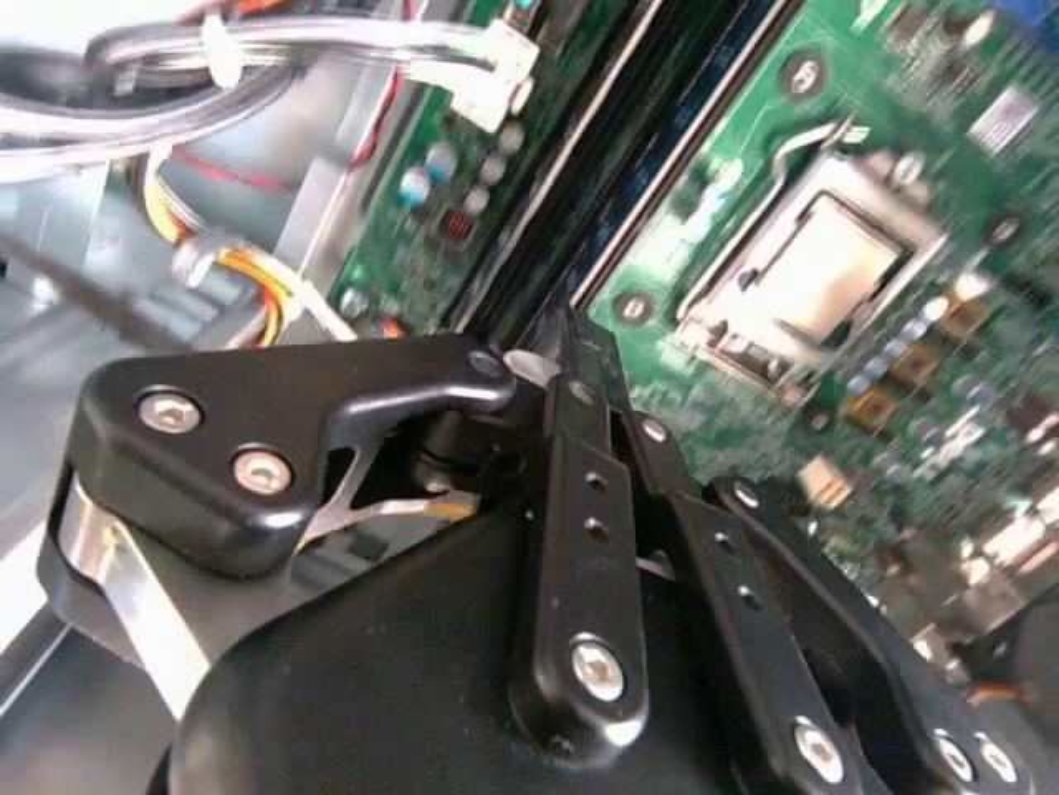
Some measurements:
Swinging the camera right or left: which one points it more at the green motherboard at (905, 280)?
Right
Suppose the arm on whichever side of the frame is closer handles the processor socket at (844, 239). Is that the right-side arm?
Yes
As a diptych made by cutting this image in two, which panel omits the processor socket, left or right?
Left
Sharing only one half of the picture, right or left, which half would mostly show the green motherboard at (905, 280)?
Right
